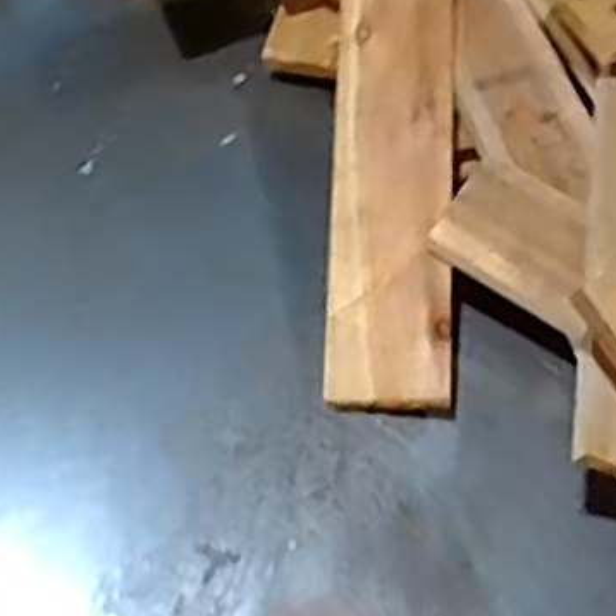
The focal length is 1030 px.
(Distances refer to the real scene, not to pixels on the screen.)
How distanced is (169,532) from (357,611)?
0.12 meters

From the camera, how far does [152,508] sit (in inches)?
24.86

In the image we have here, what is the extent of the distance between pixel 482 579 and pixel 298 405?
6.01 inches

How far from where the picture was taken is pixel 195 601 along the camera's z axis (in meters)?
0.61

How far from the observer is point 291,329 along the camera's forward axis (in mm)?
691

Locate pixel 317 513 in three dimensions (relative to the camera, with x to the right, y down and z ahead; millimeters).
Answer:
(6, 123, 631)

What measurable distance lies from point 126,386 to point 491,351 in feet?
0.79

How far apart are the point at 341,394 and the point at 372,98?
0.20 meters

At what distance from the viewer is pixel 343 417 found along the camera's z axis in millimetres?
663

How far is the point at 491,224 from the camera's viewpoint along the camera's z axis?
646 millimetres

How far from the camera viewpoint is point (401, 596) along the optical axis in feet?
1.99

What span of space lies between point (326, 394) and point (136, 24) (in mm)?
344

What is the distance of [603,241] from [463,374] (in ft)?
0.41

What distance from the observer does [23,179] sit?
742 millimetres

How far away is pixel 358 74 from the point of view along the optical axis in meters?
0.70

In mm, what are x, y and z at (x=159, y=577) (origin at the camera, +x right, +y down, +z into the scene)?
(-87, 156, 614)

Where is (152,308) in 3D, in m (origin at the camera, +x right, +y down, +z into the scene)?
(-0.105, 0.000, 0.697)

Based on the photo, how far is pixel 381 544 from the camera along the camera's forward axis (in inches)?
24.53
